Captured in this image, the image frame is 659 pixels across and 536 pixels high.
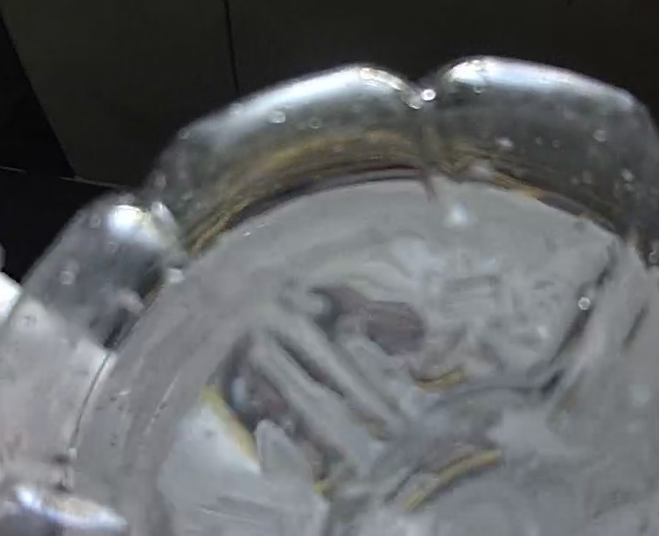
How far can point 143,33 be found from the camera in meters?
0.677

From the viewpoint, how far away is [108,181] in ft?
3.401

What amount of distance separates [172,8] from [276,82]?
182 mm

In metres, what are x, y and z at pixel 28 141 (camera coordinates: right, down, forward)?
(-0.621, -0.249, 0.962)

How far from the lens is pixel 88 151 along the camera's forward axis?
0.952 m

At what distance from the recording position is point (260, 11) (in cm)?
61.8

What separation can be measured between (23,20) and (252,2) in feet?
1.283

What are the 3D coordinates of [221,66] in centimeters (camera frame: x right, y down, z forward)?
(-15.4, -28.2, 71.3)

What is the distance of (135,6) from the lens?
2.080 ft

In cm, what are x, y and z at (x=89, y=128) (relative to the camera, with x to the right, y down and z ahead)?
(-43.9, -24.8, 89.0)

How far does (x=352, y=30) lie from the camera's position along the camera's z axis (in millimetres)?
619

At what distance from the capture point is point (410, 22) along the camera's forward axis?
593mm

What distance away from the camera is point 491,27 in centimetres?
57.4

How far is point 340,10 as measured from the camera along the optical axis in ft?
1.957
